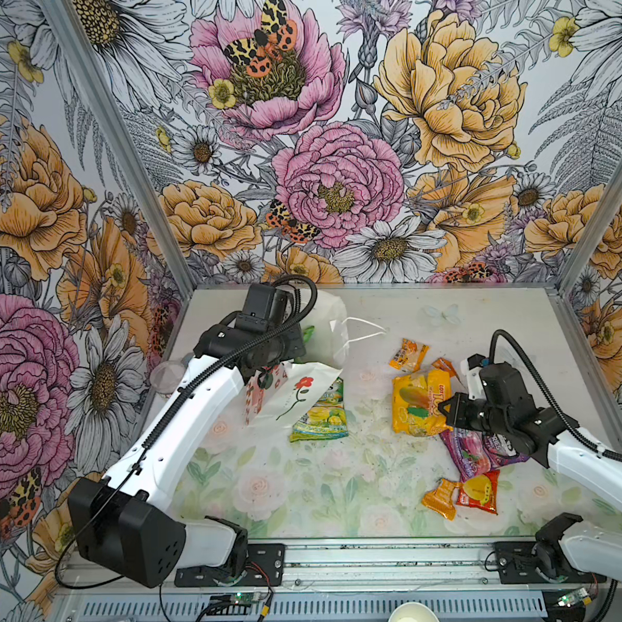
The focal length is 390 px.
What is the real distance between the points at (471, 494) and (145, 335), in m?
0.884
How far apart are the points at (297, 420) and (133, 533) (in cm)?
52.4
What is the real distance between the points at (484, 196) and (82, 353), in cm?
99.9
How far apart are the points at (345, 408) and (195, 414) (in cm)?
53.1
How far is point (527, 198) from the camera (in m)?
1.052
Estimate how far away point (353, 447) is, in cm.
90.5
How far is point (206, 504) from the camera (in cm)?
81.8
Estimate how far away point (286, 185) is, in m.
1.005
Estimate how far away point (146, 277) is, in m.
1.032
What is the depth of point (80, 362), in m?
0.780
